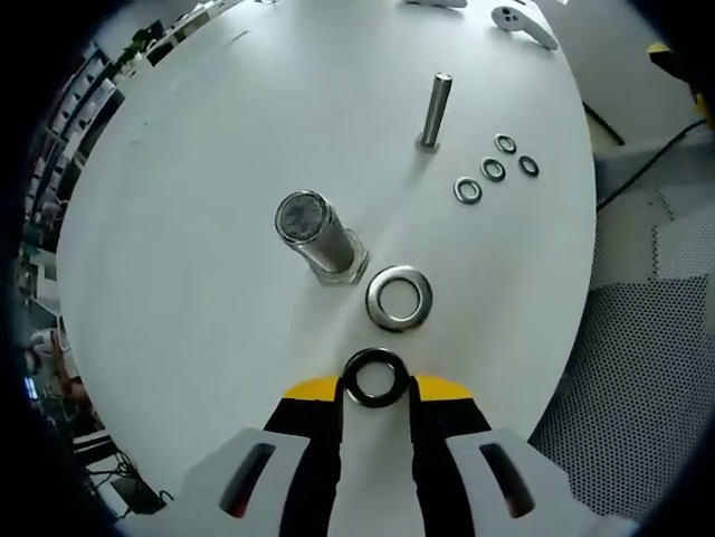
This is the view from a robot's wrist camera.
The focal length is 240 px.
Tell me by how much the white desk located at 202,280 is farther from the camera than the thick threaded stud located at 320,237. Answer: 62 mm.
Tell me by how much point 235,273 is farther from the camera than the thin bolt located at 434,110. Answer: 29 mm.
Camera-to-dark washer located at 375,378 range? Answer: 126 mm.
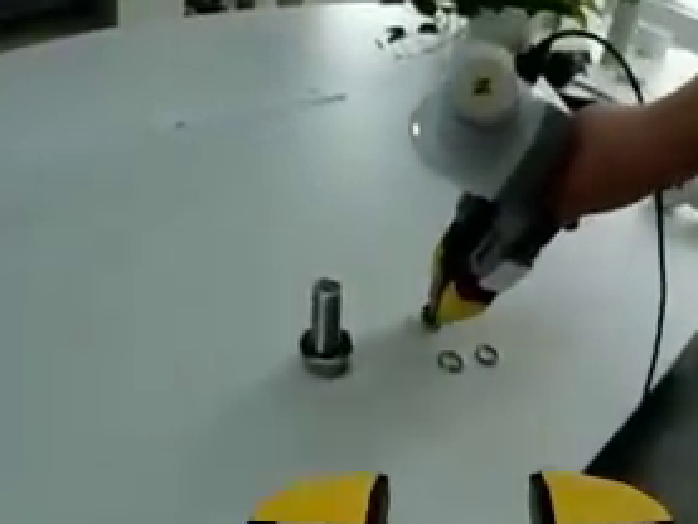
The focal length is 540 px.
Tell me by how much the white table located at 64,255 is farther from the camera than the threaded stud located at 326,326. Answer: 95 mm.
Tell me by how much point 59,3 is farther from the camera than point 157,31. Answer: 3180 mm.
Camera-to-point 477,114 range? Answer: 248 mm.
